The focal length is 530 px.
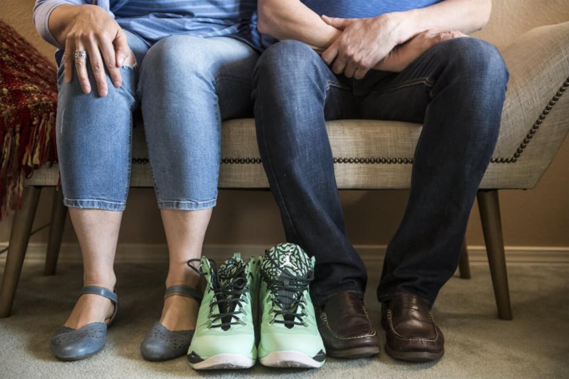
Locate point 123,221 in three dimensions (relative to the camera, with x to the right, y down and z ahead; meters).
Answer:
(-0.45, 0.09, 1.48)

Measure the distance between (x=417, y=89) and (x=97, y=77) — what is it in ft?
1.80

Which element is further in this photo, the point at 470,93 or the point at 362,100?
the point at 362,100

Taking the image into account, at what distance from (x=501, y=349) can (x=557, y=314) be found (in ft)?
0.83

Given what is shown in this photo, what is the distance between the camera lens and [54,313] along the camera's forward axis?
3.38 feet

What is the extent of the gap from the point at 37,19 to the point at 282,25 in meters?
0.46

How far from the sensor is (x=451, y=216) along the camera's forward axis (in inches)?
34.1

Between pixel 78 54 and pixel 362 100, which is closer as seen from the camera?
pixel 78 54

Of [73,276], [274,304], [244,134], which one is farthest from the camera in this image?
[73,276]

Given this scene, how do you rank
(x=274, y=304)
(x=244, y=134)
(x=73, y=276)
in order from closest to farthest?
(x=274, y=304)
(x=244, y=134)
(x=73, y=276)

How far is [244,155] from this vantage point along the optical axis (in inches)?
39.1

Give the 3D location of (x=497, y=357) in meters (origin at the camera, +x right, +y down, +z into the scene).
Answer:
(0.34, 0.27, 0.85)

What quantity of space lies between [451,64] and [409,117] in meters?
0.15

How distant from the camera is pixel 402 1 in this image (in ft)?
3.58

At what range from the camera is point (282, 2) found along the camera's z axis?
103 centimetres

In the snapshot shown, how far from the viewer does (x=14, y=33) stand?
4.04 feet

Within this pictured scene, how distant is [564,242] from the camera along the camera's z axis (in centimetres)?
147

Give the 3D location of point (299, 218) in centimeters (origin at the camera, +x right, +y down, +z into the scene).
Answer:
(3, 5, 89)

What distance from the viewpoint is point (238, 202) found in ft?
4.81

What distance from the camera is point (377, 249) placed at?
1.48m

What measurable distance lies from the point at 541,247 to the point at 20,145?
133cm

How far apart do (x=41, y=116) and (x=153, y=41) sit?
0.86 feet

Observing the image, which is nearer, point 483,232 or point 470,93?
point 470,93
